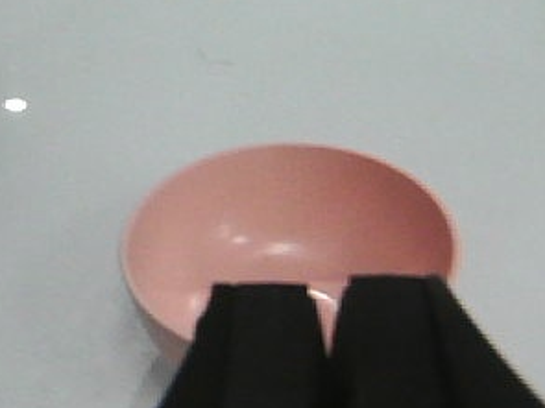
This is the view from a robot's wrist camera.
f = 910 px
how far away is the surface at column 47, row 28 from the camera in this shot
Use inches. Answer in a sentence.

The surface at column 47, row 28 lies at roughly 25.1 inches from the camera.

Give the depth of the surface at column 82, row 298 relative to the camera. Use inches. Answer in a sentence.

Relative to the camera, the surface at column 82, row 298 sits at a depth of 16.6 inches.

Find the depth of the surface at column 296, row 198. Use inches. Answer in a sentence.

The distance from the camera to the surface at column 296, row 198 is 16.5 inches.

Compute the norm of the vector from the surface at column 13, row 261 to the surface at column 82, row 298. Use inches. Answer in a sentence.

From the surface at column 13, row 261 to the surface at column 82, row 298 it is 1.8 inches.

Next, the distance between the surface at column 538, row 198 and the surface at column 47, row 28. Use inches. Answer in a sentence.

The vector from the surface at column 538, row 198 to the surface at column 47, row 28 has a length of 14.1 inches.

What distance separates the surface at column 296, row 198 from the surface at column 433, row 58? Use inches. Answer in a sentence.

distance from the surface at column 296, row 198 to the surface at column 433, row 58 is roughly 9.2 inches

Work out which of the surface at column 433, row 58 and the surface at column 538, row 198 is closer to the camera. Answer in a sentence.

Between the surface at column 433, row 58 and the surface at column 538, row 198, the one that comes first in depth is the surface at column 538, row 198.

